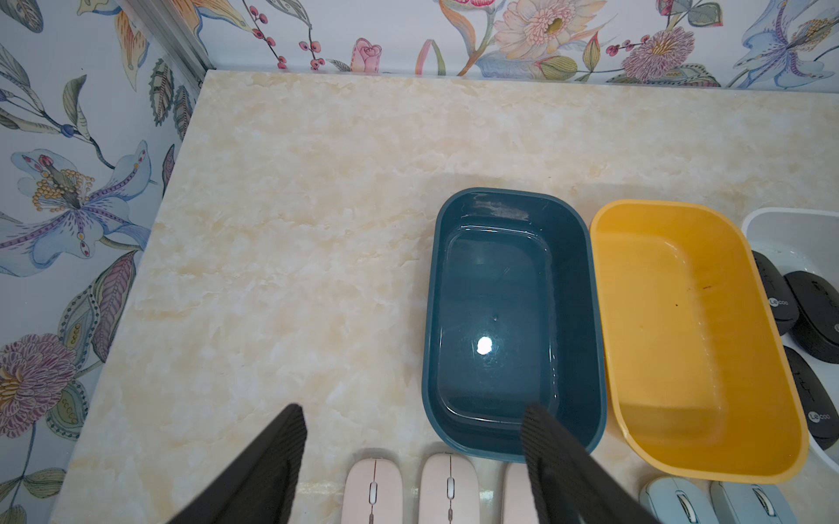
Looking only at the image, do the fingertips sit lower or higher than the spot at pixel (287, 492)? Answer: higher
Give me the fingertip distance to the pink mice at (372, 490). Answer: 0.237 m
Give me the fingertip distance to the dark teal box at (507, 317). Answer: 0.271 m
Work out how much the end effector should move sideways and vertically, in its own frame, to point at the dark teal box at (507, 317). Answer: 0.107 m right; 0.127 m down
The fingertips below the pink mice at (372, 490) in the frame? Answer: no
